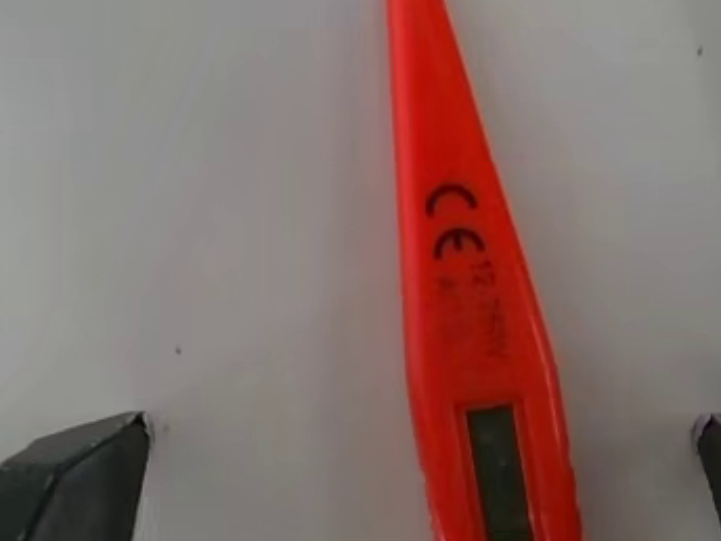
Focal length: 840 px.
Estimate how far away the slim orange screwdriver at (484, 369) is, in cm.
9.3
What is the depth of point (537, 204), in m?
0.10
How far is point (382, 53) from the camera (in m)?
0.10
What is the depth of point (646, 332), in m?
0.10
